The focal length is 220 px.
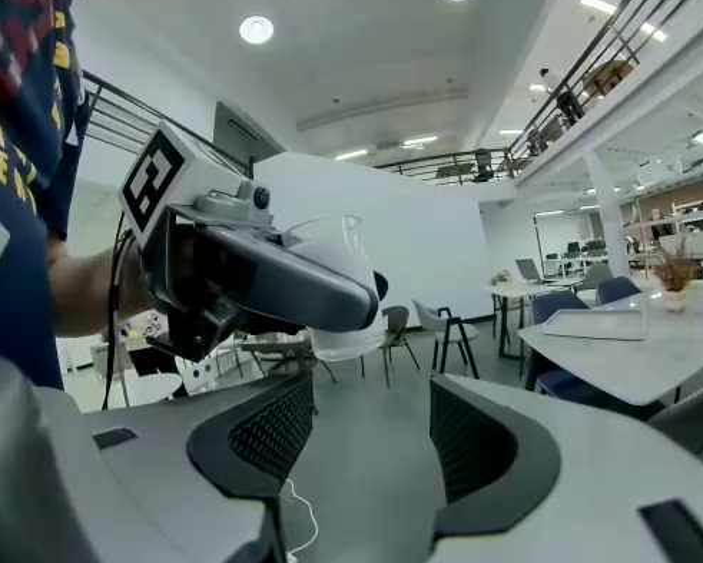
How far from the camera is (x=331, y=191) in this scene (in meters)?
3.515

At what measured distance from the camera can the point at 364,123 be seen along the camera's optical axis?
6.022 metres

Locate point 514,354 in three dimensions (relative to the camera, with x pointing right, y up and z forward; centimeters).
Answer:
(174.6, -81.5, 193.3)

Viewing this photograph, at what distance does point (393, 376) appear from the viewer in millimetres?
2409

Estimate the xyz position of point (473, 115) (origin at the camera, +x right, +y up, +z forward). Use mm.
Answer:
(3780, 5208, 5110)

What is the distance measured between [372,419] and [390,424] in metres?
0.171

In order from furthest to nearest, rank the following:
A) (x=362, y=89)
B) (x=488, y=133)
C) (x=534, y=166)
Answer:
(x=488, y=133)
(x=362, y=89)
(x=534, y=166)

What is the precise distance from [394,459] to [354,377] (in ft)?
4.346

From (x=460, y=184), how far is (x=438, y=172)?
0.667 m

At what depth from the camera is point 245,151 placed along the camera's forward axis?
215.77 inches

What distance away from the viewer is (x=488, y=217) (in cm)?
522.7

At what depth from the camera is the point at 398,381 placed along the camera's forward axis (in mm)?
2251

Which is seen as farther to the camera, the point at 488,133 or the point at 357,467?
the point at 488,133

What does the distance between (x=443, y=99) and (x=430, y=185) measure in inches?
177.41

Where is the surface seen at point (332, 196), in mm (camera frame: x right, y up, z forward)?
(-327, 1433, 3516)

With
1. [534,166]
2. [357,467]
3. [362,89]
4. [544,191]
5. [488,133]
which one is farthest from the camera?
[488,133]

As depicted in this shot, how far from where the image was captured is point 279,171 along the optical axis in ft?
12.271

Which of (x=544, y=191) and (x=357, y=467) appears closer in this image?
(x=357, y=467)

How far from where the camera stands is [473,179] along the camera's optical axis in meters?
4.704

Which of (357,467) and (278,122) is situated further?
(278,122)

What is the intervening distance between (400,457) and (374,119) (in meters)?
7.902

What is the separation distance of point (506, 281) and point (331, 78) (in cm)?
612.5

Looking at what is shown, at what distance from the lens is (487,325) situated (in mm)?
2978
